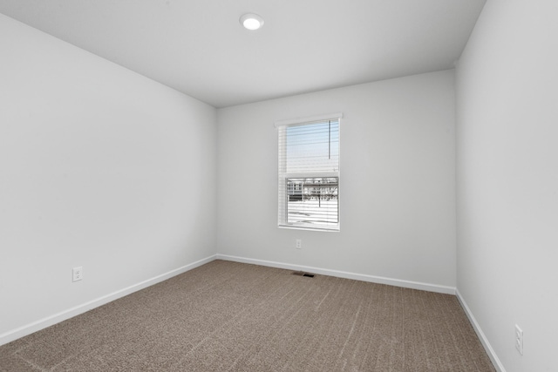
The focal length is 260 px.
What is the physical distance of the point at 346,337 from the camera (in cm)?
204

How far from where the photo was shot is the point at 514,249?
1.44 metres

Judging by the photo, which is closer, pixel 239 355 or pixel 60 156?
pixel 239 355

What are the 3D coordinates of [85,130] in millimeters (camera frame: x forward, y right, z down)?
(2502, -1833, -527)

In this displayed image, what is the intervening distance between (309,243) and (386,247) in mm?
993

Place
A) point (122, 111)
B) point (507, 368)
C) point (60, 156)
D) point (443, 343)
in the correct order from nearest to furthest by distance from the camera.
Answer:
point (507, 368), point (443, 343), point (60, 156), point (122, 111)

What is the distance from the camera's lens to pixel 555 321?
107 centimetres

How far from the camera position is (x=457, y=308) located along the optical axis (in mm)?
2512

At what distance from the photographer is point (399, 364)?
1.73 metres

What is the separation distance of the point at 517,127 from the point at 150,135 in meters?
3.33

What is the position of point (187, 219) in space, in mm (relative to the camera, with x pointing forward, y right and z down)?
(3732, -1284, 467)

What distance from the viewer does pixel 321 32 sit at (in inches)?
88.4

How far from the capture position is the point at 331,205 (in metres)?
3.56

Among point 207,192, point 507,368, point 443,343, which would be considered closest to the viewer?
point 507,368

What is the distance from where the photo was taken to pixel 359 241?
332 centimetres

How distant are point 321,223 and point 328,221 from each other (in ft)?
0.36

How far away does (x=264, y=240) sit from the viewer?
393cm

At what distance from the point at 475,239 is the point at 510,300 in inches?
29.8

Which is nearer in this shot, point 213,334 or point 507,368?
point 507,368

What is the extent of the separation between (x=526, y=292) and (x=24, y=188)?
3370 mm

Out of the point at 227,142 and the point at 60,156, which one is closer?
the point at 60,156

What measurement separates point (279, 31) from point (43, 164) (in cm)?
226

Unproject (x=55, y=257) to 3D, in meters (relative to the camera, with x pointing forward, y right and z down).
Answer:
(2.28, -1.92, 0.61)
